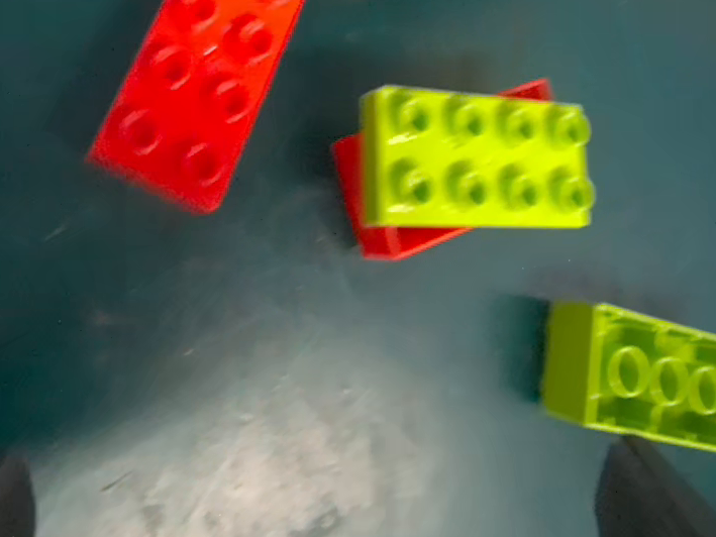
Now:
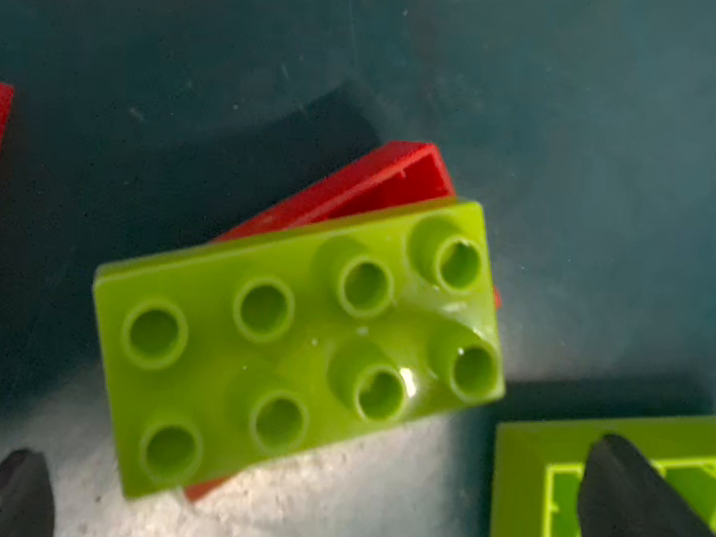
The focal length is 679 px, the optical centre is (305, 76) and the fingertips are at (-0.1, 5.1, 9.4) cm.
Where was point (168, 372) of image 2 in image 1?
[416, 148]
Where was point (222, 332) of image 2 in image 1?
[446, 134]
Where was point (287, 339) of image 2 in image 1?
[479, 150]
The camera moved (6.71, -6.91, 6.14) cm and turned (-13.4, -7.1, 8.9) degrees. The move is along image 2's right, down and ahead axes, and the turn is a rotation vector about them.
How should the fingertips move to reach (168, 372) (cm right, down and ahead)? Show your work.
Match in image 1: (416, 148)
Lens distortion: small
Corrected for the turn = (416, 148) rotated by (13.4, 7.1, -8.9) degrees = (503, -37)
Parallax in y = -37 - 372 = -409 px
Pixels from centre = -37 - 76 = -113 px
Depth = (focal length * move down - pixels from centre * move ahead) / parallax = (679 * (-6.91) - (-113) * 6.14) / (-409) = (-4691.89 - (-693.82)) / (-409) = -3998.07 / (-409) = 9.8 cm
Right of the camera ~ -2.0 cm
Down from the camera ~ 4.0 cm
From the fingertips = (right, down, depth) - fingertips = (-2.0, 4.0, 9.8) - (-0.1, 5.1, 9.4) = (-1.9, -1.1, 0.4) cm
Between the fingers? maybe
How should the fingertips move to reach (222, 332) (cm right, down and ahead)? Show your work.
Match in image 1: (446, 134)
Lens distortion: small
Corrected for the turn = (446, 134) rotated by (13.4, 7.1, -8.9) degrees = (534, -57)
Parallax in y = -57 - 332 = -389 px
Pixels from centre = -57 - 76 = -133 px
Depth = (focal length * move down - pixels from centre * move ahead) / parallax = (679 * (-6.91) - (-133) * 6.14) / (-389) = (-4691.89 - (-816.62)) / (-389) = -3875.27 / (-389) = 10.0 cm
Right of the camera ~ -1.2 cm
Down from the camera ~ 3.5 cm
From the fingertips = (right, down, depth) - fingertips = (-1.2, 3.5, 10.0) - (-0.1, 5.1, 9.4) = (-1.1, -1.6, 0.6) cm
Between the fingers? maybe
